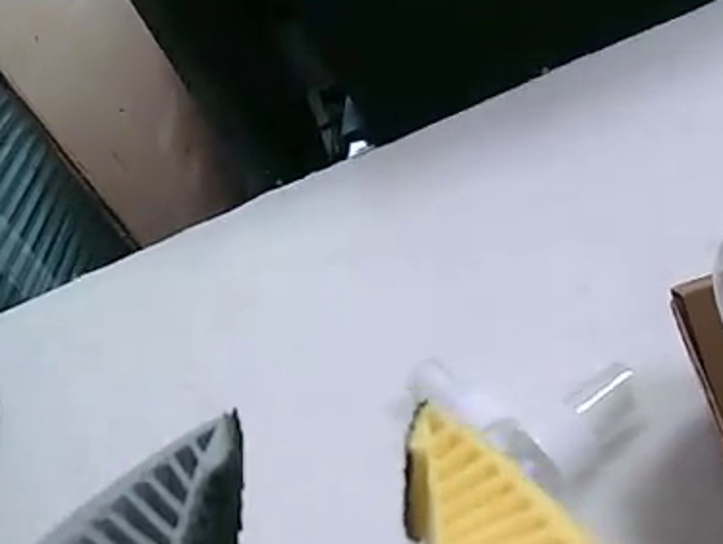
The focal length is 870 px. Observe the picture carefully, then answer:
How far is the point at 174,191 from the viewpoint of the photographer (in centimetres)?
138.4

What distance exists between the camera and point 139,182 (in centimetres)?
131.3

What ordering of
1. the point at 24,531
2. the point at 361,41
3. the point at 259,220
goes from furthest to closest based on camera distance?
the point at 361,41, the point at 259,220, the point at 24,531

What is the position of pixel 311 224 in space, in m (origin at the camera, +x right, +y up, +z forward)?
(-0.028, 0.026, 0.477)

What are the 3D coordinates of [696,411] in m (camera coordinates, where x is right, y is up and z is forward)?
(0.108, -0.045, 0.289)

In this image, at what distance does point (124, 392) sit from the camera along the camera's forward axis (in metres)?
0.43

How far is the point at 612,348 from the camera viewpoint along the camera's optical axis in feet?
1.06

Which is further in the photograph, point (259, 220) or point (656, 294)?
point (259, 220)

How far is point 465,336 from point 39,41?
1.03 meters

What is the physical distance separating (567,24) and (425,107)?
0.408ft

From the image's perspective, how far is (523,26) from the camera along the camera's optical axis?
0.62 meters

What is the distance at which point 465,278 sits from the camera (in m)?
0.39

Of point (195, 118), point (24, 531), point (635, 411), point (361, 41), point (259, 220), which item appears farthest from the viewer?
point (195, 118)

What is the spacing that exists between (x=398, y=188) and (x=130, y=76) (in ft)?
3.30

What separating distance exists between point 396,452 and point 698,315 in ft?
0.41

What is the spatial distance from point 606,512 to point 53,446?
0.28m

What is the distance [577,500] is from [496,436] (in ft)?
0.11

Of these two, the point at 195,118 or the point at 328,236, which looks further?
the point at 195,118

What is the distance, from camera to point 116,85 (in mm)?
1321

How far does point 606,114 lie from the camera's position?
0.43 m

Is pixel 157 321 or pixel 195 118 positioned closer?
pixel 157 321

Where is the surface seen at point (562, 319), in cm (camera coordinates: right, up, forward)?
(7.7, -1.8, 34.3)

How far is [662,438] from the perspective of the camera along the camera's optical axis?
286 millimetres
